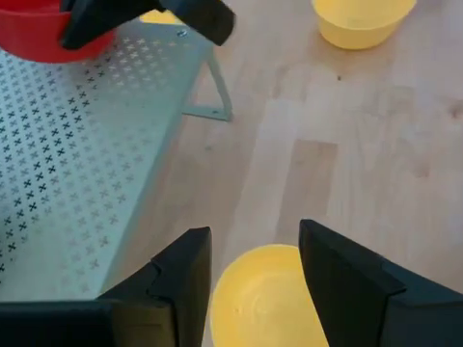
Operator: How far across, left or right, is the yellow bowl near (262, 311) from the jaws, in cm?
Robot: right: 2.7
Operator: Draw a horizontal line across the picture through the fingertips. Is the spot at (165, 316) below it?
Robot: yes
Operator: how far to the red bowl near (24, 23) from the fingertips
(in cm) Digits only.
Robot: 21.6
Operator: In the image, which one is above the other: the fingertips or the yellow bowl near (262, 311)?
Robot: the fingertips
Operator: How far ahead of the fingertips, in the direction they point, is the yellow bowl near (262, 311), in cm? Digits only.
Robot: 14.1
